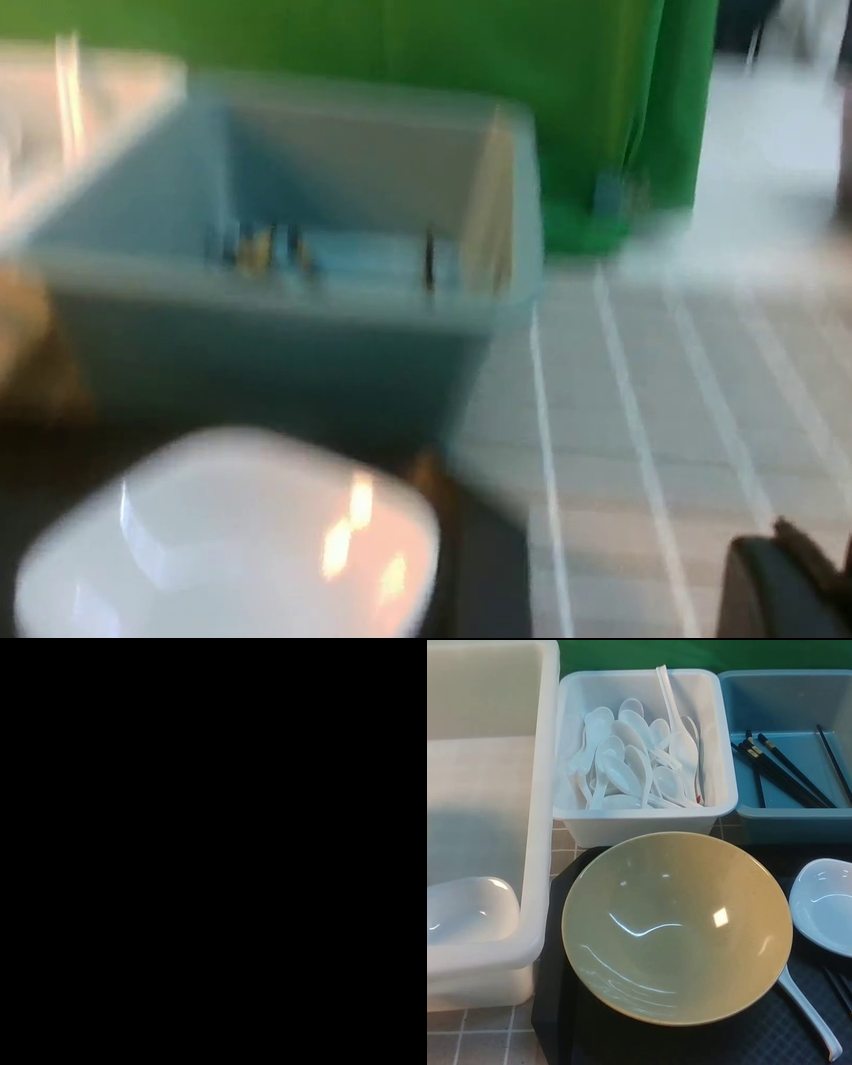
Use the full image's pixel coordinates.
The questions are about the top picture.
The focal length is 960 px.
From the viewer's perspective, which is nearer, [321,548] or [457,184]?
[321,548]

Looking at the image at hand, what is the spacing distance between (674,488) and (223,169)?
366 mm

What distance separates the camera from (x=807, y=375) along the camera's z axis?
2.181 feet

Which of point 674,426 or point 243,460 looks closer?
point 243,460

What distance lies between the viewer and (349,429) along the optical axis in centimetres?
43.9

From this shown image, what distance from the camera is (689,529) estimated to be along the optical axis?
18.78 inches

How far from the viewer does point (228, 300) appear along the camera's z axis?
0.392m

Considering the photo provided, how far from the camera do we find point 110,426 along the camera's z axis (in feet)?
1.507

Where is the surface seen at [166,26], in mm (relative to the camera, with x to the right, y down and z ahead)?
(-179, -202, 681)

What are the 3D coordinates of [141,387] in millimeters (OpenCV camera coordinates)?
(-128, 31, 436)

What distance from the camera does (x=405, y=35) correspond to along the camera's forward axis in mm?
694

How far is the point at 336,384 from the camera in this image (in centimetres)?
42.0

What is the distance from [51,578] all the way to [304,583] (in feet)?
0.308

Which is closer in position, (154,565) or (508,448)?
(154,565)

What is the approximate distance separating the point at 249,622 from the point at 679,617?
0.185 meters

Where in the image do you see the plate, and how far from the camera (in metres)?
(222, 568), 0.386 metres

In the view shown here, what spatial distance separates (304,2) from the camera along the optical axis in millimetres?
678

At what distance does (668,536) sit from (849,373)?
283mm
